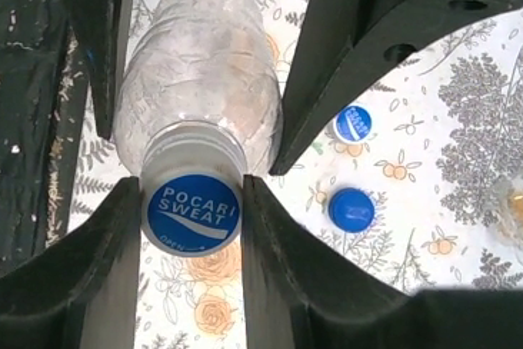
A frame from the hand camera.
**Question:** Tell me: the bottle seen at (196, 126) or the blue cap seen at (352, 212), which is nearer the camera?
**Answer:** The bottle

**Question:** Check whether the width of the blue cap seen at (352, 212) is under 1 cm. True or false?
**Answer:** False

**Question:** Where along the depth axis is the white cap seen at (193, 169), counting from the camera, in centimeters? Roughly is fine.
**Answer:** 15 cm

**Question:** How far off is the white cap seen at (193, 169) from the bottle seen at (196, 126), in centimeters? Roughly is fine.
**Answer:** 2 cm

